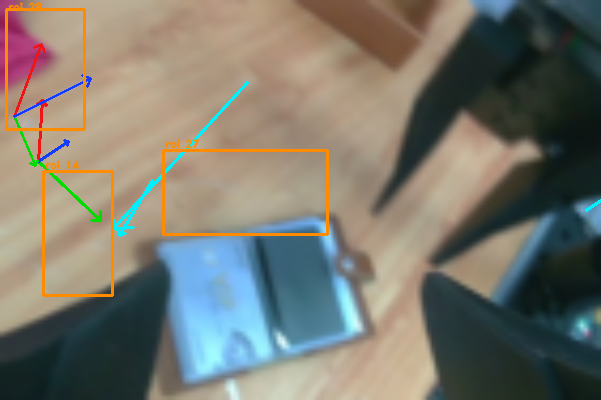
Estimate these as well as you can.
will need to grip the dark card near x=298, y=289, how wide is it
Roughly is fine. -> 2 in
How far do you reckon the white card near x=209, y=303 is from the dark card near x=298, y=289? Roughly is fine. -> 3 in
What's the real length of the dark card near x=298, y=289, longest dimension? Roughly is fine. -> 3 in
